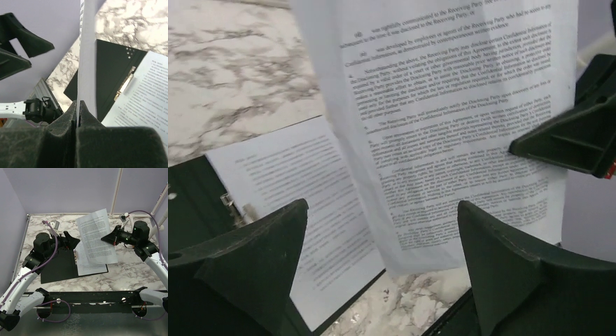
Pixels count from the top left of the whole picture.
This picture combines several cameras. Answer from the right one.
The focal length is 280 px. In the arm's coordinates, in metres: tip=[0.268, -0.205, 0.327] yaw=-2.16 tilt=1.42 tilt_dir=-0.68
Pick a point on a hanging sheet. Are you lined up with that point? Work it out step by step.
Hanging sheet: pixel (447, 126)
Where the gripper would land, going straight down: (270, 280)
Offset right in the picture ≈ 0.065 m
Offset up in the picture ≈ 0.088 m
Picture right, in the arm's axes = (cos(yaw), sin(yaw)) = (cos(-2.16), sin(-2.16)) = (-0.556, -0.831)
Picture up, in the arm's axes = (-sin(yaw), cos(yaw)) = (0.831, -0.556)
Move = offset right · picture right + offset up · picture up = 0.065 · (-0.556, -0.831) + 0.088 · (0.831, -0.556) = (0.037, -0.103) m
Target = tip + move = (0.268, -0.205) + (0.037, -0.103) = (0.305, -0.308) m
Length of the move = √(0.037² + (-0.103)²) = 0.109 m
Lined up (within 0.02 m)? 0.109 ≥ 0.02, so no
